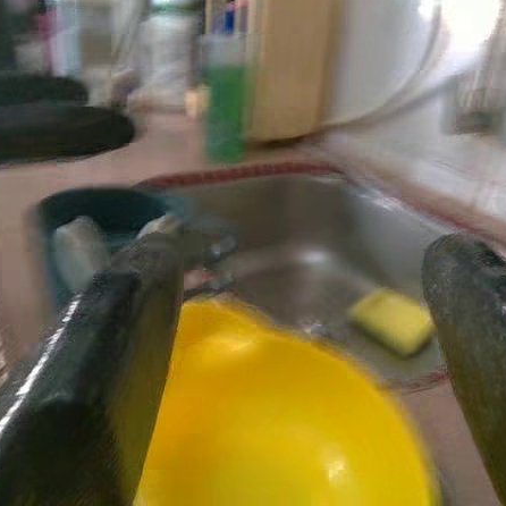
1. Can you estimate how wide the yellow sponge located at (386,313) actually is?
Around 9.6 cm, I'd say.
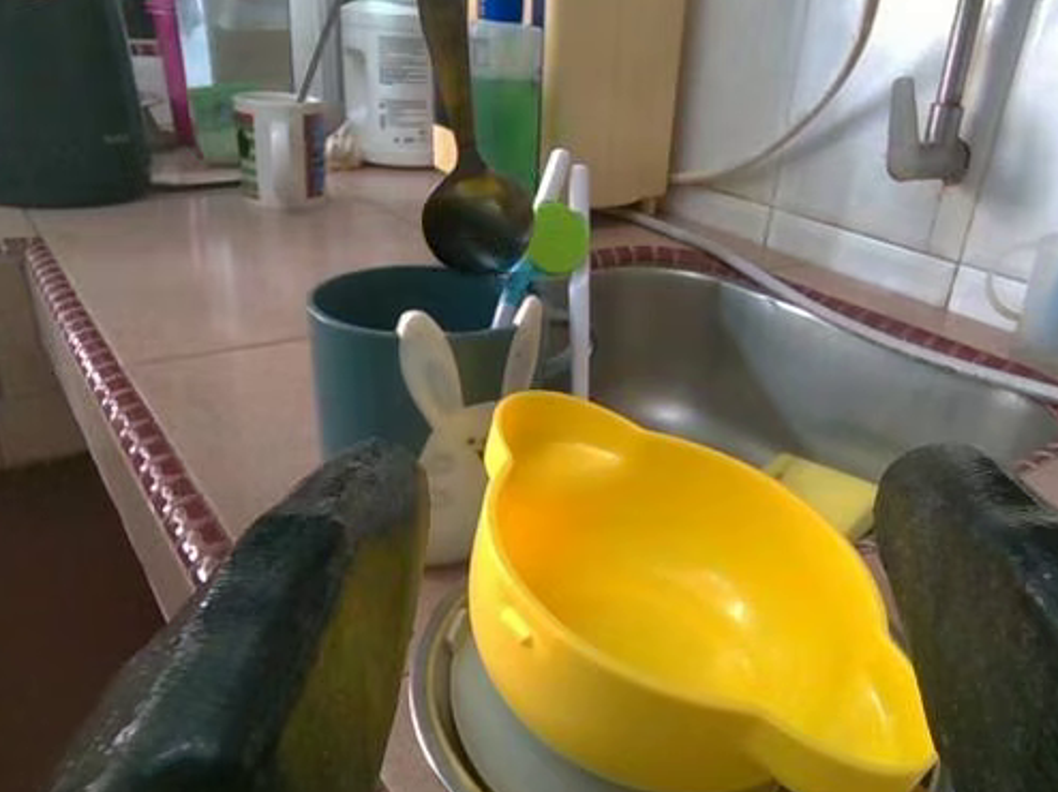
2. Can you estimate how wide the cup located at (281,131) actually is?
Around 7.3 cm, I'd say.
